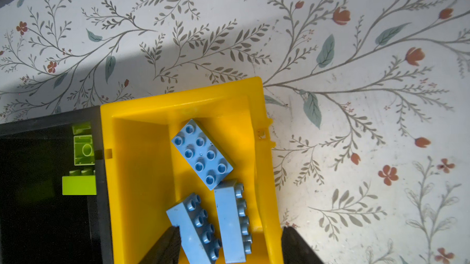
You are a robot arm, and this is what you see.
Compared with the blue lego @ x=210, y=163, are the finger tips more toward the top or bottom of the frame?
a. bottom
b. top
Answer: a
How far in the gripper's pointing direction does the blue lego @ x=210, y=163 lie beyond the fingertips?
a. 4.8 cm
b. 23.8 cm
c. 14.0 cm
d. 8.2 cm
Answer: d
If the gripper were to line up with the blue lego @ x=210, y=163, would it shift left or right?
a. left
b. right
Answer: a
